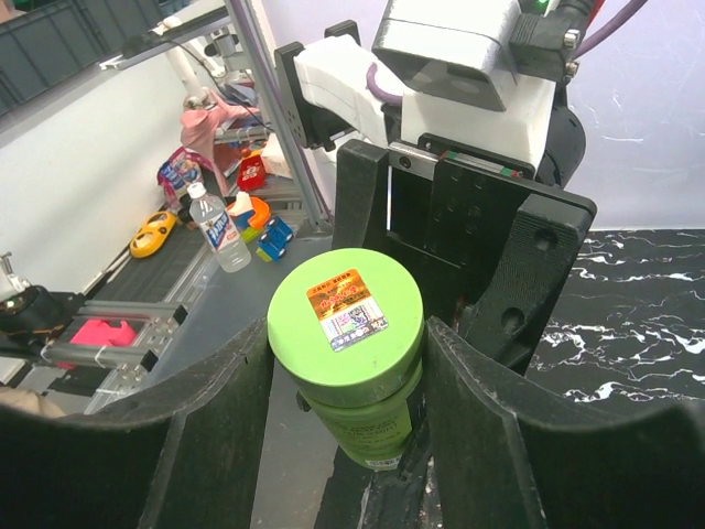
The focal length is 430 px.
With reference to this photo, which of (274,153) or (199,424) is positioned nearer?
(199,424)

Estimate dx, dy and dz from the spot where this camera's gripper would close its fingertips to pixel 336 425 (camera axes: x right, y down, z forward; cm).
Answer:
(-0.4, 3.6, 0.3)

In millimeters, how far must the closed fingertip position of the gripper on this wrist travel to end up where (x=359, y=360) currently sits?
28

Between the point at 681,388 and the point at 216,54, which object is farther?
the point at 216,54

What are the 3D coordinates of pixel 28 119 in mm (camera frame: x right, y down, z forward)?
(-1525, -700, 2003)

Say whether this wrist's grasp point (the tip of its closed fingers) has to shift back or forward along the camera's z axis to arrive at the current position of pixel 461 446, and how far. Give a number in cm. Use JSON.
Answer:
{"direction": "back", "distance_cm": 5.4}

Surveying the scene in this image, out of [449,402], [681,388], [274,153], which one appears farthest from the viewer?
[274,153]

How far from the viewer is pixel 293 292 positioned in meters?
0.141

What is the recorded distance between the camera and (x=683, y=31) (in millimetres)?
569

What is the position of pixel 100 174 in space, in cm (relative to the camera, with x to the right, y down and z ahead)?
(-140.5, -52.4, 238.4)

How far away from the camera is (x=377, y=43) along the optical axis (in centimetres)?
13.9

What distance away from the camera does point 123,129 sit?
2511 millimetres

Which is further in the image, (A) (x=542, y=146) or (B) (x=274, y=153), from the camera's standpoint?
(B) (x=274, y=153)

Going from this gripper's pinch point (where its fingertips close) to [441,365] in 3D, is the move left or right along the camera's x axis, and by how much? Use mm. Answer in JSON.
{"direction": "right", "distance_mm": 25}

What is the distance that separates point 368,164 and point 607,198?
740 mm

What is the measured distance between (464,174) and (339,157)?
0.052m

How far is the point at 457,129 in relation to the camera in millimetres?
172

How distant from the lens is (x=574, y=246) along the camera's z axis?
141mm

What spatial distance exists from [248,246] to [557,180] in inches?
32.31

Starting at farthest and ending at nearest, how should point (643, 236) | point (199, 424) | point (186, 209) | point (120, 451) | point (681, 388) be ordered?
point (186, 209)
point (643, 236)
point (681, 388)
point (199, 424)
point (120, 451)

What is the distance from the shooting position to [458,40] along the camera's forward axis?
125 mm

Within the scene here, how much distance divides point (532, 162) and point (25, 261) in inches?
96.86

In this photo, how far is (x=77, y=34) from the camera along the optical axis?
86.68 inches

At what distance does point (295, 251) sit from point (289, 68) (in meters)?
0.505

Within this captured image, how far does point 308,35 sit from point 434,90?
0.638 metres

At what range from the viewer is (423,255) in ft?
0.687

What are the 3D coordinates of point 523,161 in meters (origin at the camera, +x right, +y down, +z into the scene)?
(0.065, -0.041, 0.164)
